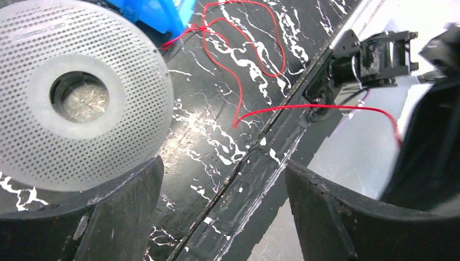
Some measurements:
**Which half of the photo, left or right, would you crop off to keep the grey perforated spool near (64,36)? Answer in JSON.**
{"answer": "right"}

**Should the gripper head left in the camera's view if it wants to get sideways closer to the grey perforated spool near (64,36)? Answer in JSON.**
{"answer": "yes"}

